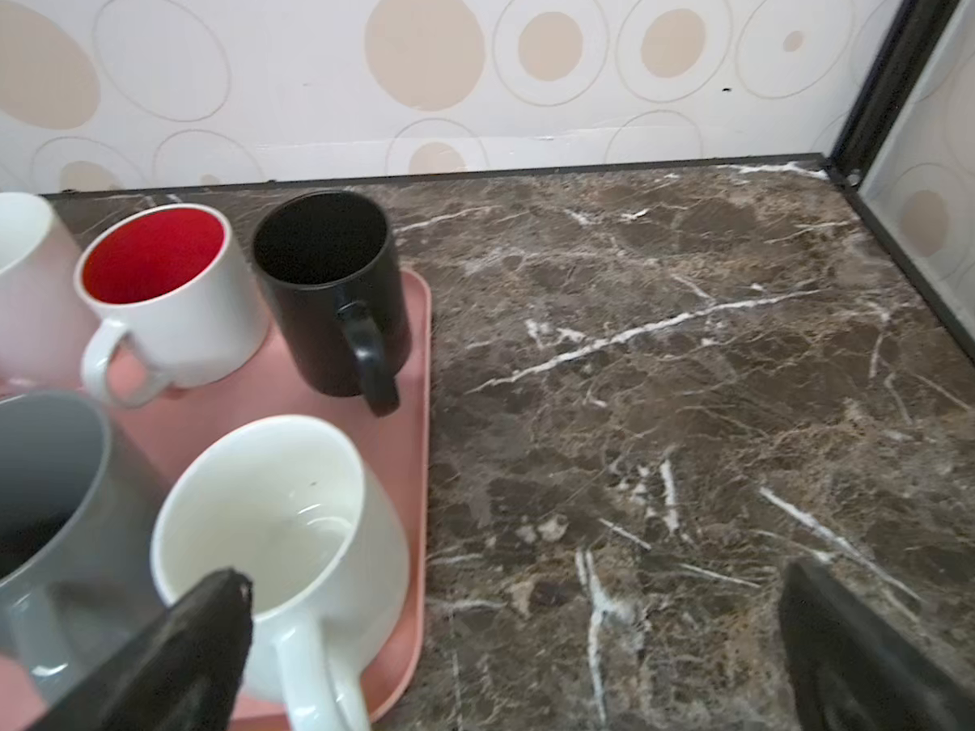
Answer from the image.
The gap between the jaw tips and the white mug near 167,257 is about 0.359 meters.
